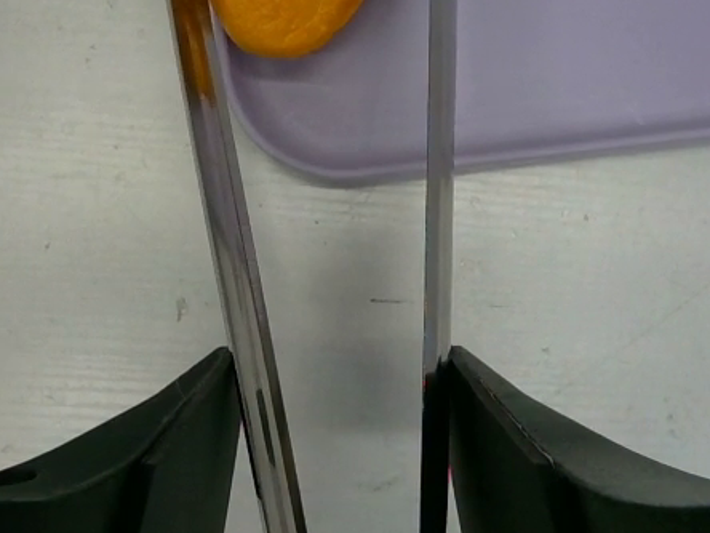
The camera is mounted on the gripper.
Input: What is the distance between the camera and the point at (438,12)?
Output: Looking through the camera, the point at (438,12) is about 19 cm away.
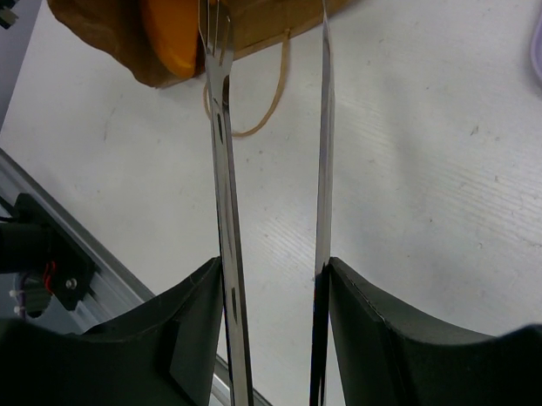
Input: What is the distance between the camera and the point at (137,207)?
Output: Looking through the camera, the point at (137,207) is about 39 cm away.
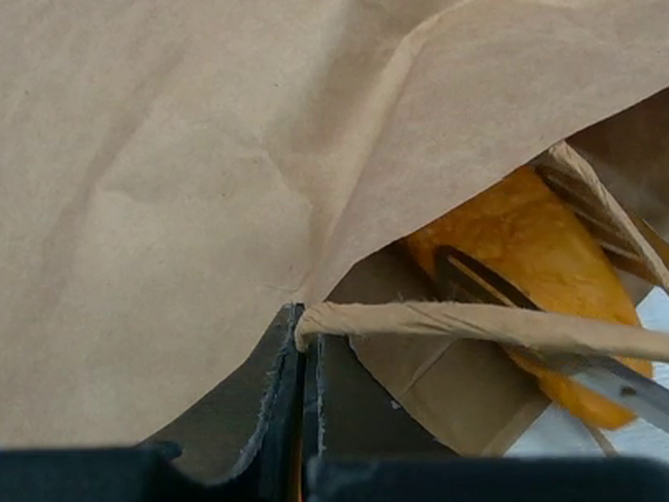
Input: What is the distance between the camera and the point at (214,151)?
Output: Looking through the camera, the point at (214,151) is about 19 cm away.
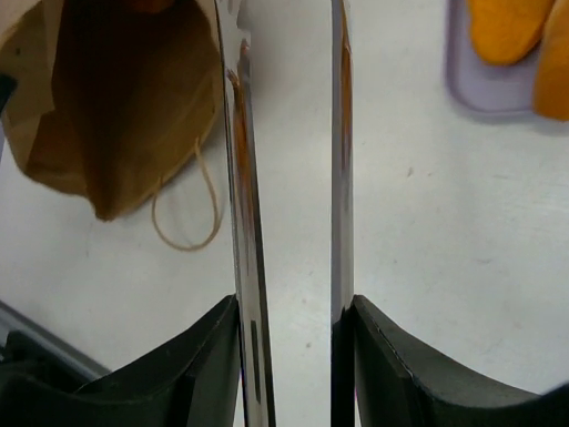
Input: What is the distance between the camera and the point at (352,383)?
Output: Looking through the camera, the point at (352,383) is about 13 cm away.
